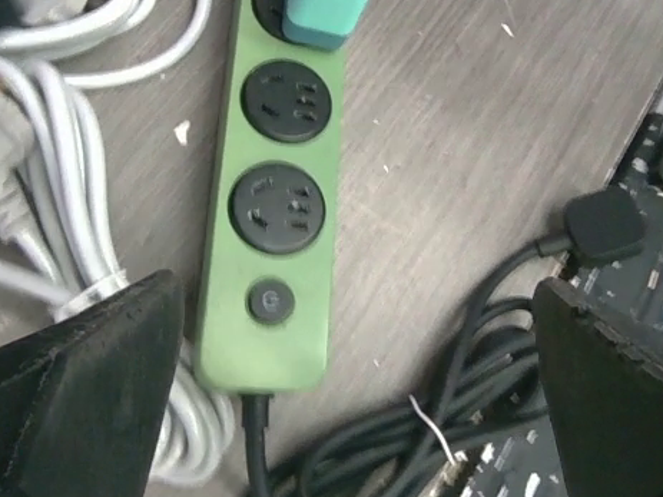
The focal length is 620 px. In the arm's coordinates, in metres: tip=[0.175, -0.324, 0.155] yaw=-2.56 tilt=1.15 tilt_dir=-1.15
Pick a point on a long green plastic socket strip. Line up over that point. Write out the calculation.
Long green plastic socket strip: pixel (262, 224)
Where the gripper would land: (288, 313)
Gap right in the picture: about -0.010 m
Gap up in the picture: about 0.033 m
Picture right, in the arm's axes = (cos(yaw), sin(yaw)) = (cos(-2.56), sin(-2.56)) = (-0.836, -0.549)
Picture up, in the arm's axes = (-sin(yaw), cos(yaw)) = (0.549, -0.836)
Move = gap right * picture right + gap up * picture up = -0.010 * (-0.836, -0.549) + 0.033 * (0.549, -0.836) = (0.026, -0.022) m
Goal = tip + move = (0.175, -0.324) + (0.026, -0.022) = (0.201, -0.346) m
Distance to move = sqrt(0.026^2 + (-0.022)^2) = 0.034 m
Lined up before the move (within 0.02 m)? 0.034 >= 0.02, so no
